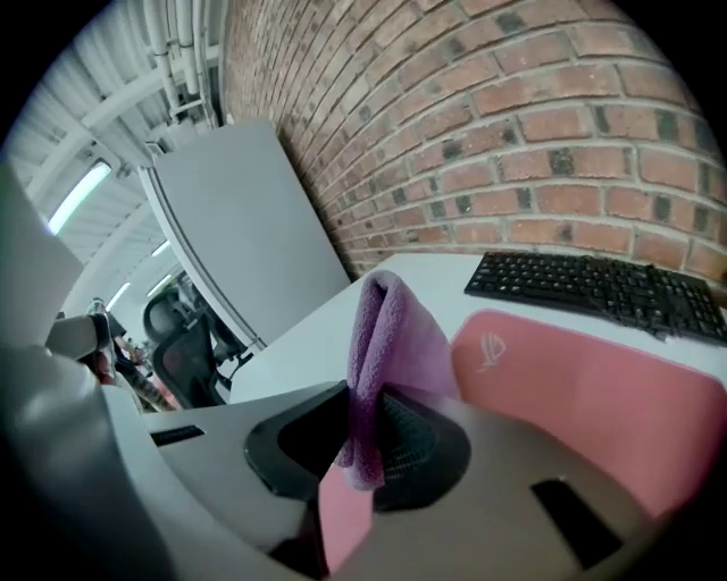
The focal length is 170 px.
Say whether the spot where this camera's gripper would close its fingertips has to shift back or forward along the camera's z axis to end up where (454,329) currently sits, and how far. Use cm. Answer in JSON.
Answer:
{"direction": "forward", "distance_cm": 10.9}

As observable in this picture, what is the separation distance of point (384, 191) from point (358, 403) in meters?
0.51

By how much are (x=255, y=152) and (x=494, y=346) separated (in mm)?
900

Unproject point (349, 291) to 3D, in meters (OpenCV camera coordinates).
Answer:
(-0.041, -0.016, 0.468)

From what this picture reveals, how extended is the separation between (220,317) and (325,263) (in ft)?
1.57

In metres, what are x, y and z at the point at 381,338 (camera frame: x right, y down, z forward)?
(0.010, 0.024, 0.096)

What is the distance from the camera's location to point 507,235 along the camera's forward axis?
0.27 metres

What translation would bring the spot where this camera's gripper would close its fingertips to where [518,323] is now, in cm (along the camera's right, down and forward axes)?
(19.9, -1.9, 6.3)

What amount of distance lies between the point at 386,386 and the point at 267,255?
0.68 metres

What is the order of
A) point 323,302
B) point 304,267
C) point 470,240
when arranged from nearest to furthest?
point 470,240 < point 304,267 < point 323,302

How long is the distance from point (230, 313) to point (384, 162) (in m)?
0.72

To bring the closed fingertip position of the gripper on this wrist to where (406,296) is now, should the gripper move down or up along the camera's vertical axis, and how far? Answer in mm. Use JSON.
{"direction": "up", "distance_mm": 53}

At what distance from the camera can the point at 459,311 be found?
0.24 meters

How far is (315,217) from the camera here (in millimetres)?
683

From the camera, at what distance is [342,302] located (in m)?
0.43

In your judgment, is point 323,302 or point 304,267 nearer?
point 304,267

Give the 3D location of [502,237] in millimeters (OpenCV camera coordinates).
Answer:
(279, -119, 280)

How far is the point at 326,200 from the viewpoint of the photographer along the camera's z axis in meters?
0.68

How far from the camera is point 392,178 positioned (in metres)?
0.39

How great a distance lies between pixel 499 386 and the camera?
0.429 ft

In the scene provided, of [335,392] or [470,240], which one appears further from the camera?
[470,240]

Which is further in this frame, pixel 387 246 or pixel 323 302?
pixel 323 302

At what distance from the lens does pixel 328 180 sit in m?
0.58

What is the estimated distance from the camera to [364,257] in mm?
745

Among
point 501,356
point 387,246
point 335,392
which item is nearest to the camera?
point 335,392

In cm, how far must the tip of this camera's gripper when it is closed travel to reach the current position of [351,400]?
1.6

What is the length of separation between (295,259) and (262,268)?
5.39 inches
